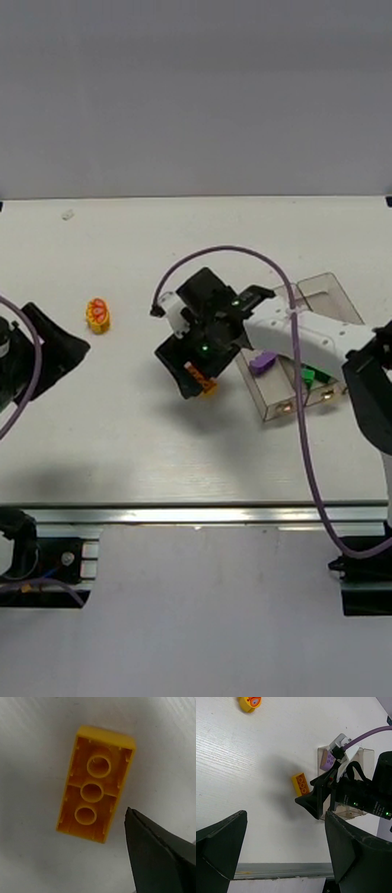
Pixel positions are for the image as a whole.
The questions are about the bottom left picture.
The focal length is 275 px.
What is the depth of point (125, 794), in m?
0.175
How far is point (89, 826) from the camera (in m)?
0.166
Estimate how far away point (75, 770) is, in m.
0.153
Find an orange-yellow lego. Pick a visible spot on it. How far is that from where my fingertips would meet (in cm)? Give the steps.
Where the fingertips would meet: pixel (58, 815), depth ≈ 14.9 cm
Orange-yellow lego: pixel (94, 784), depth ≈ 15.1 cm
Forward = object depth - fingertip depth = 15.1 - 14.9 = 0.2 cm
Right of the fingertips ≈ 2.0 cm
Down from the fingertips ≈ -1.7 cm
Straight-line distance = √(forward² + right² + down²) = √(0.2² + 2.0² + (-1.7)²) = 2.6 cm
